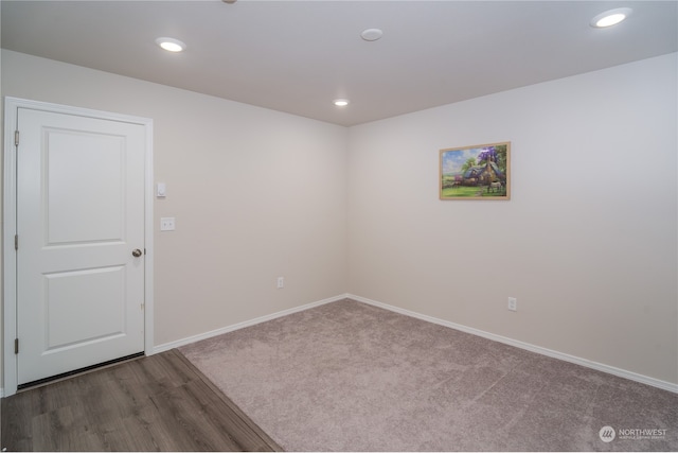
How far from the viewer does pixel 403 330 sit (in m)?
3.64

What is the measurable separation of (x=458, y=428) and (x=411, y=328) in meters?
1.63

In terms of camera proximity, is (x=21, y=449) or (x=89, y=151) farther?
(x=89, y=151)

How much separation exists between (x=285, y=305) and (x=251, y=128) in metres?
2.09

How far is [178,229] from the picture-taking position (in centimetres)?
320

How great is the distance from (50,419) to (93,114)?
7.21ft

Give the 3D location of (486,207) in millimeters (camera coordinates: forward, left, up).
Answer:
(3408, -1492, 193)

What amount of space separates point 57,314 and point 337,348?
7.52 ft

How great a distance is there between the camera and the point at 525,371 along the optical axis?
2754 millimetres

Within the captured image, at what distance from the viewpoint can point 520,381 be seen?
2.60m

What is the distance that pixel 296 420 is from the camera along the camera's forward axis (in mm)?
2141

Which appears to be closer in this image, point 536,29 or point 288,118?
point 536,29

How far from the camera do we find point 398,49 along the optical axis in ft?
7.64

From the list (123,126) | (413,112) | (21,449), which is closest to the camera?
(21,449)

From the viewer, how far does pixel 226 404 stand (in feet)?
7.55

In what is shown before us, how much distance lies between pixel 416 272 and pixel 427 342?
91 centimetres

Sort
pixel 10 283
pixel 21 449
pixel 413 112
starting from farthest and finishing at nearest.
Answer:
pixel 413 112 > pixel 10 283 > pixel 21 449

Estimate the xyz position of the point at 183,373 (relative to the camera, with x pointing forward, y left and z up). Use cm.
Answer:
(271, 125, -118)

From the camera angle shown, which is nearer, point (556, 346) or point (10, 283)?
point (10, 283)

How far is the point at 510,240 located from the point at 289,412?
8.14ft

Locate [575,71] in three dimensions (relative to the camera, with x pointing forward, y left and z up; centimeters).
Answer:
(273, -191, 125)

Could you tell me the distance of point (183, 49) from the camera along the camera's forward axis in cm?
234

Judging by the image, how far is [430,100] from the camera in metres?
3.49
